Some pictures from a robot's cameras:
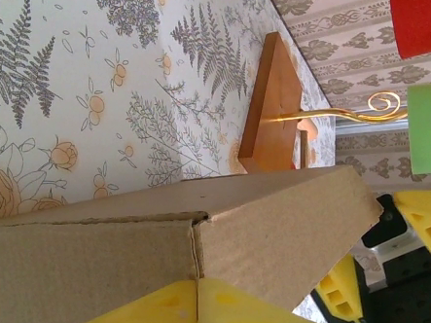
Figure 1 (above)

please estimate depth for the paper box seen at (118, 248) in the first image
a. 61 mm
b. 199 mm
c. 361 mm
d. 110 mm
d.
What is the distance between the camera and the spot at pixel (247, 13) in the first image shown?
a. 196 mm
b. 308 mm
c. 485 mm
c.
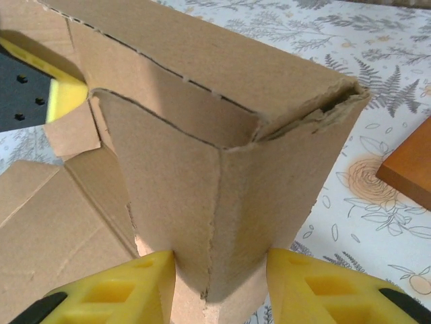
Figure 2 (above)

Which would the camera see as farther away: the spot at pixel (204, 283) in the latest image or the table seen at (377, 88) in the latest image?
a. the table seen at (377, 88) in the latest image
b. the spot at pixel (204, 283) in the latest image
a.
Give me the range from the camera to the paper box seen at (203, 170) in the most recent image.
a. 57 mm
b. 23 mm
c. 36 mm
a.
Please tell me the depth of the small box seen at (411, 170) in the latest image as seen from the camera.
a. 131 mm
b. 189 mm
b.
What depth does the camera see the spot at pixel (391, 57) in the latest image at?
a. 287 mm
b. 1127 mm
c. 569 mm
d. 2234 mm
a.
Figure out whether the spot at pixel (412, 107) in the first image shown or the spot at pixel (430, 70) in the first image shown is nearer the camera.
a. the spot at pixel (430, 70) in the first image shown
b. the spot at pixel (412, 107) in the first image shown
b.
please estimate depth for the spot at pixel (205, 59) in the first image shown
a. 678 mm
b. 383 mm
b.
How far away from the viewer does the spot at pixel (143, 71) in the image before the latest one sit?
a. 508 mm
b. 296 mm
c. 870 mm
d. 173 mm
b.
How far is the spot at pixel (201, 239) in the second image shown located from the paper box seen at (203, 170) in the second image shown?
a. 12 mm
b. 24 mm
b.
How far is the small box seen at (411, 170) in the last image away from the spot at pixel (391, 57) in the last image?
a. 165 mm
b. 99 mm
a.
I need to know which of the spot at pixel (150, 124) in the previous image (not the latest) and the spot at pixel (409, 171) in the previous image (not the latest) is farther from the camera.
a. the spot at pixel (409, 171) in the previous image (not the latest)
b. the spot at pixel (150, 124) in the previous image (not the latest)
a.
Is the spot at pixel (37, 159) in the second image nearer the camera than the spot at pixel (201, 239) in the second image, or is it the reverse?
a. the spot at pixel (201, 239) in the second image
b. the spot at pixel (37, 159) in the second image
a.
